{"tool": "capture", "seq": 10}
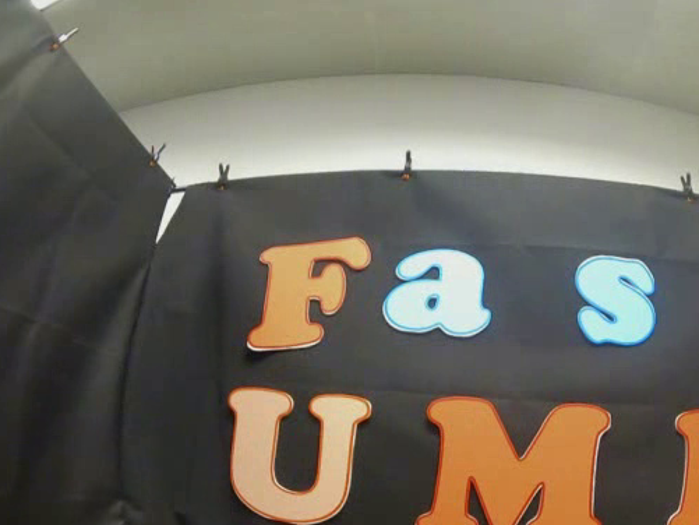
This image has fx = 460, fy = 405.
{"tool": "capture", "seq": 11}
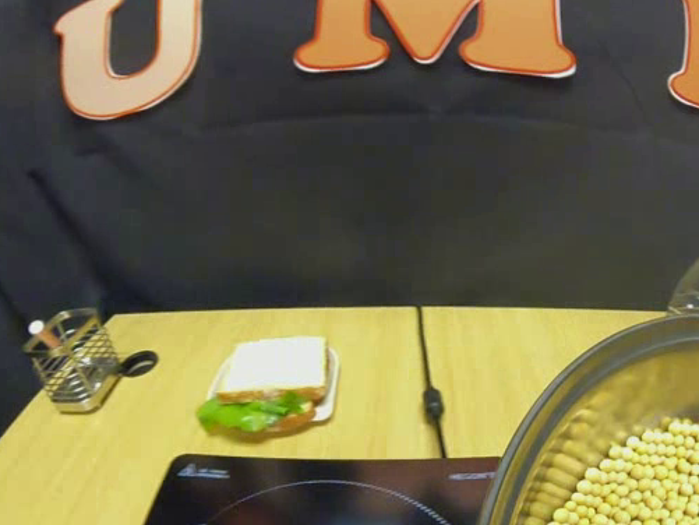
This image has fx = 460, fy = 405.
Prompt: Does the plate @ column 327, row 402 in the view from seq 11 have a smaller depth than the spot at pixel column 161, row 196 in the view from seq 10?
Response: Yes.

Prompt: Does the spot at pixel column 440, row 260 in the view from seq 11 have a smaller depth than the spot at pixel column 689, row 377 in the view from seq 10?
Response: Yes.

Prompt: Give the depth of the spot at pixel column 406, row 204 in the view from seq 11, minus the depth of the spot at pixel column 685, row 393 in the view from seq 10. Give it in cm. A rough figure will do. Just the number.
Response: -13

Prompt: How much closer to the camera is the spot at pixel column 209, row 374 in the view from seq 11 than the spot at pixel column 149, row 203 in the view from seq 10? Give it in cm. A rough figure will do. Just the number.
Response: 86

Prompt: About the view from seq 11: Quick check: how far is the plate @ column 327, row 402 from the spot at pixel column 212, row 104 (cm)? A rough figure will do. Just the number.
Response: 41

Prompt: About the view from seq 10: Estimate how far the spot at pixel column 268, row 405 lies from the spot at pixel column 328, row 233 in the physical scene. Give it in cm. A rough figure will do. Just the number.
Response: 49

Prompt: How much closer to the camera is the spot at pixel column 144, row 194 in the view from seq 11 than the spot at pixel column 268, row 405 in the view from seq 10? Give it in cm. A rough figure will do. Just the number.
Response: 32

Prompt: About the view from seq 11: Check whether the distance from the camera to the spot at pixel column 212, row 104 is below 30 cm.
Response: No.

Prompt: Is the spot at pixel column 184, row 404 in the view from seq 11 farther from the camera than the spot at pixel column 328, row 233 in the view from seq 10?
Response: No.

